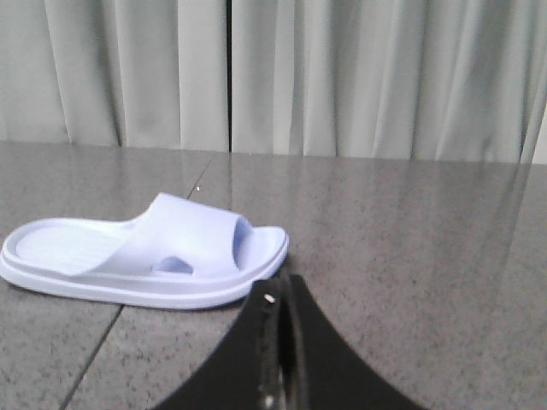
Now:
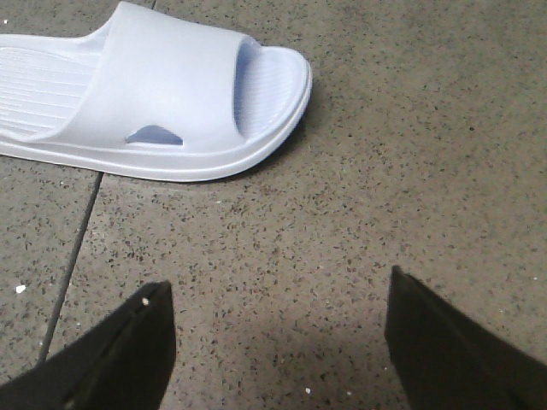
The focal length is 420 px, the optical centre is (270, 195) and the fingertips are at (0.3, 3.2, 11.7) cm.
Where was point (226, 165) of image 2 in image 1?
[225, 290]
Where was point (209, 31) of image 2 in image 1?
[219, 211]
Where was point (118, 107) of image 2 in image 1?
[150, 243]
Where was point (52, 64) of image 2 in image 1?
[99, 238]
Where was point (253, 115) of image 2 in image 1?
[246, 259]
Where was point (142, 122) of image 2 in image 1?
[166, 253]
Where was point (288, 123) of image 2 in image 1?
[272, 263]
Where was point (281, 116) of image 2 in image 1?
[267, 258]
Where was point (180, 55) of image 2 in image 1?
[198, 219]
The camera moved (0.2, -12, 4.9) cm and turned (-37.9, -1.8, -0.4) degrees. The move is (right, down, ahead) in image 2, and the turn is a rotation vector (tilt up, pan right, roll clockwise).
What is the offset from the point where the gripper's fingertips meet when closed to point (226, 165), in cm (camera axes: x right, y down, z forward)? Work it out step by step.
In image 1: (225, 290)
Lens distortion: small
Without the rotation = (225, 290) rotated by (37.9, 1.8, 0.4) degrees = (236, -2)
Shift in y = -2 − 165 = -167 px
Pixels from centre = -2 − 195 = -197 px
Depth = (focal length × move down − pixels from centre × move ahead) / shift = (420 × (-12) − (-197) × 4.9) / (-167) = (-5040 − (-965.3)) / (-167) = -4074.7 / (-167) = 24.4 cm
Right of the camera = (x − centre x) × depth / focal length = (226 − 270) × 24.4 / 420 = -2.6 cm
Down from the camera = (y − centre y) × depth / focal length = (165 − 195) × 24.4 / 420 = -1.7 cm
From the fingertips = (right, down, depth) − fingertips = (-2.6, -1.7, 24.4) − (0.3, 3.2, 11.7) = (-2.9, -4.9, 12.7) cm
Would closing now pinch that exact spot? no
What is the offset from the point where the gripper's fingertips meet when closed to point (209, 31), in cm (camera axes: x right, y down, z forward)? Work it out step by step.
In image 1: (219, 211)
Lens distortion: small
Without the rotation = (219, 211) rotated by (37.9, 1.8, 0.4) degrees = (224, -107)
Shift in y = -107 − 31 = -138 px
Pixels from centre = -107 − 195 = -302 px
Depth = (focal length × move down − pixels from centre × move ahead) / shift = (420 × (-12) − (-302) × 4.9) / (-138) = (-5040 − (-1479.8)) / (-138) = -3560.2 / (-138) = 25.8 cm
Right of the camera = (x − centre x) × depth / focal length = (209 − 270) × 25.8 / 420 = -3.7 cm
Down from the camera = (y − centre y) × depth / focal length = (31 − 195) × 25.8 / 420 = -10.1 cm
From the fingertips = (right, down, depth) − fingertips = (-3.7, -10.1, 25.8) − (0.3, 3.2, 11.7) = (-4.0, -13.3, 14.1) cm
Would closing now pinch that exact spot? no
